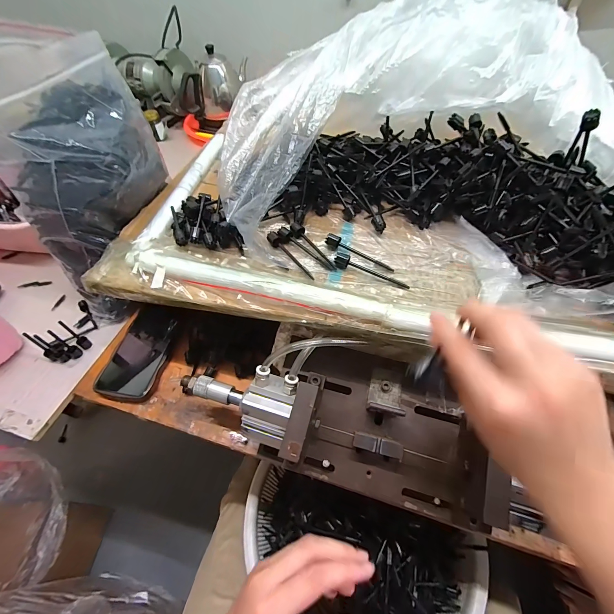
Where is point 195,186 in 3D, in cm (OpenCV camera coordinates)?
(-16.5, -17.8, 44.3)

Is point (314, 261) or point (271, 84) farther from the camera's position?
point (271, 84)

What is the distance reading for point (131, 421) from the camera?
1057 mm

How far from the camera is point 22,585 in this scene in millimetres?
590

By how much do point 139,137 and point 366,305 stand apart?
362mm

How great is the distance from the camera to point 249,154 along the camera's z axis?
0.37m

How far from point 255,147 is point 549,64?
1.078ft

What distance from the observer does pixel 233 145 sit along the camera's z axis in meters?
0.38

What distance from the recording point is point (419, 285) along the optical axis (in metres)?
0.33

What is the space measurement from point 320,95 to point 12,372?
1.844ft

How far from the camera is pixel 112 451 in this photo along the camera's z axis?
1016 millimetres

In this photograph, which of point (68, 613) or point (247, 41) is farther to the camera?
point (247, 41)

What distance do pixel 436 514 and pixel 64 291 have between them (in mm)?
641

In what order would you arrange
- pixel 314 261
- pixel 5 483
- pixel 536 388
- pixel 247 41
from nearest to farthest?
pixel 536 388 → pixel 314 261 → pixel 5 483 → pixel 247 41

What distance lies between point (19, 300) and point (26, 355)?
0.452 ft

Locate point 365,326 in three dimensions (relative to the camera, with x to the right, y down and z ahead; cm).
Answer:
(5.7, 1.9, 29.4)

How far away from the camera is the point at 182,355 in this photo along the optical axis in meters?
0.43

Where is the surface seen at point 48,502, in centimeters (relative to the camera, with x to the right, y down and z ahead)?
(-59.1, 44.8, 68.4)

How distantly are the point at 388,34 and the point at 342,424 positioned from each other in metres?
0.45

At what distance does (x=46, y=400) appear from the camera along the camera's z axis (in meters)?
0.40

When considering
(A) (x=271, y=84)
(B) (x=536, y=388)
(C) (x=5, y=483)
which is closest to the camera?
(B) (x=536, y=388)

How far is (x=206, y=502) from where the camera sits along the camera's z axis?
38.06 inches

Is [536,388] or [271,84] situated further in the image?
[271,84]
